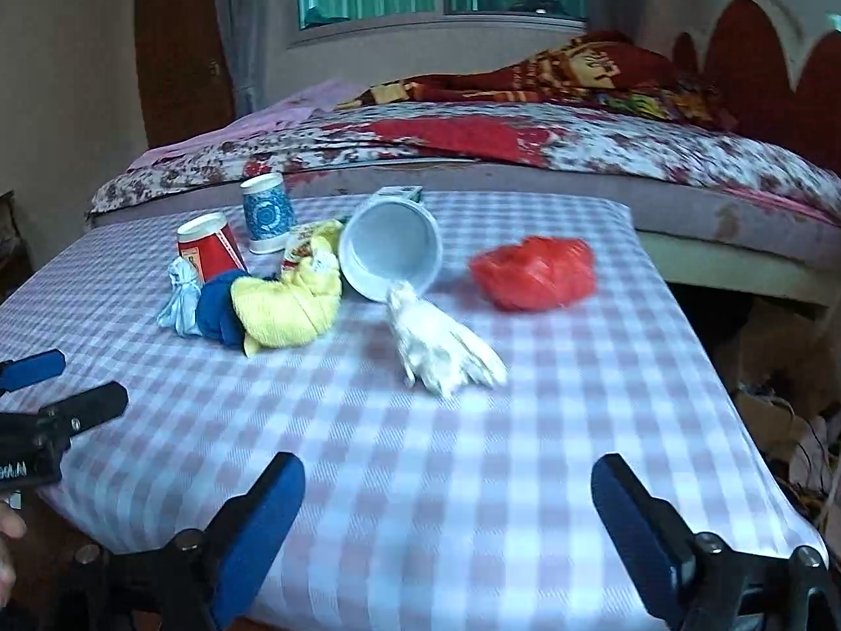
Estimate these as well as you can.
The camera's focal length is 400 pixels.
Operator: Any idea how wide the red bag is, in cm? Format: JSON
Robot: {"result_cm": 5}
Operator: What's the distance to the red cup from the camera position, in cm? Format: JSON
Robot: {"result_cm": 31}
